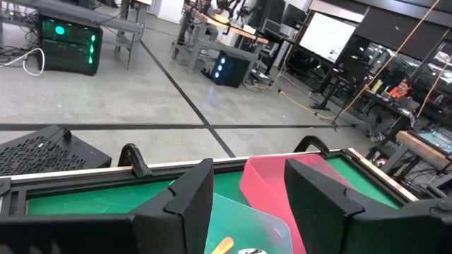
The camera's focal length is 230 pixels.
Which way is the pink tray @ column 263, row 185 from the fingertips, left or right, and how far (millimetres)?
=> 52 millimetres to the right
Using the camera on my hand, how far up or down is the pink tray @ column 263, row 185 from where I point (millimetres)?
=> 183 millimetres down
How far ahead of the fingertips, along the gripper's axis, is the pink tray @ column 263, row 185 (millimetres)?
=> 259 millimetres
